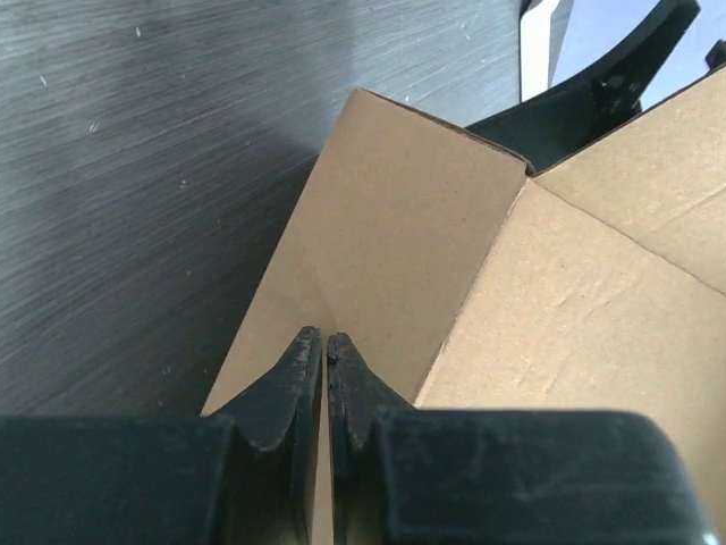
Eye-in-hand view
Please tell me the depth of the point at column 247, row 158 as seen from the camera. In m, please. 0.268m
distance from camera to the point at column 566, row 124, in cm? 26.1cm
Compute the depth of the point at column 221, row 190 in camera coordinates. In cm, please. 26.1cm
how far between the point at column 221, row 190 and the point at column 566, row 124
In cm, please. 18.5cm
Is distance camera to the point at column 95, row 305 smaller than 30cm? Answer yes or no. yes
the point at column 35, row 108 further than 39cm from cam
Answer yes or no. no
